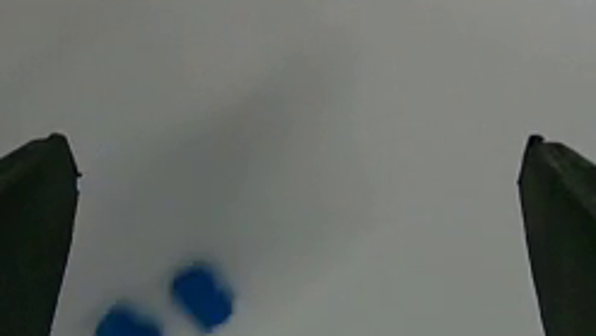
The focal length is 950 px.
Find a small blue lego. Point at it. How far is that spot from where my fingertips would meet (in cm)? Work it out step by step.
Where the fingertips would meet: pixel (294, 162), depth ≈ 14.9 cm
Small blue lego: pixel (201, 296), depth ≈ 24.8 cm
Ahead = object depth − fingertip depth = 24.8 − 14.9 = 9.9 cm
Right of the fingertips ≈ -2.9 cm
Down from the fingertips ≈ 4.7 cm
Total distance = √(ahead² + right² + down²) = √(9.9² + (-2.9)² + 4.7²) = 11.3 cm
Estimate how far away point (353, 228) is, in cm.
25.2
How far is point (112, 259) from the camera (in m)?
0.242
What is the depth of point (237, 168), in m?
0.239
